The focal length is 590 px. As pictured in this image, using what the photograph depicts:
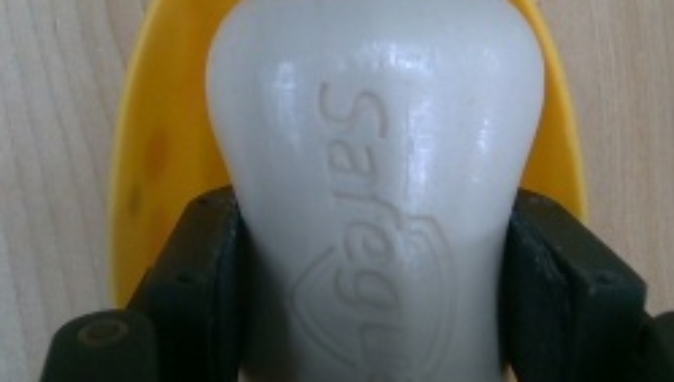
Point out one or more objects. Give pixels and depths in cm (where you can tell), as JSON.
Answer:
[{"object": "white soap bar", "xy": [372, 231], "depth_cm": 7.1}, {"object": "yellow dish", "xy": [155, 134]}]

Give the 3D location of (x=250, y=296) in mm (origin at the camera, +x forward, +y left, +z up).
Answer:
(82, 12, -15)

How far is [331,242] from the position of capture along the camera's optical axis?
0.072 m

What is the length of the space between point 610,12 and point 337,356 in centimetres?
12.5

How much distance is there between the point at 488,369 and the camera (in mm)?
77

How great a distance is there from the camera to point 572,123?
0.494 feet

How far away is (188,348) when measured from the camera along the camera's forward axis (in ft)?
0.225

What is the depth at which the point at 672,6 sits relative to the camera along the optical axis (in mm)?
152

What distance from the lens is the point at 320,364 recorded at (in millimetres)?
72

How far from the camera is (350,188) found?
71 millimetres

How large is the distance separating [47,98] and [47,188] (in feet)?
0.073

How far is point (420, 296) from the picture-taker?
0.072m

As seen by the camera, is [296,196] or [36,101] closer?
[296,196]

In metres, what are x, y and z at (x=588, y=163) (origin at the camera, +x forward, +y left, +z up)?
(0.153, -0.064, 0.007)

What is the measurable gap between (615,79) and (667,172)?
0.090 feet

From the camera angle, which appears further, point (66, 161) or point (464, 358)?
point (66, 161)

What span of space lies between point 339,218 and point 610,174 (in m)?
0.108

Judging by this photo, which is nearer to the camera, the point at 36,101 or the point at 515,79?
the point at 515,79
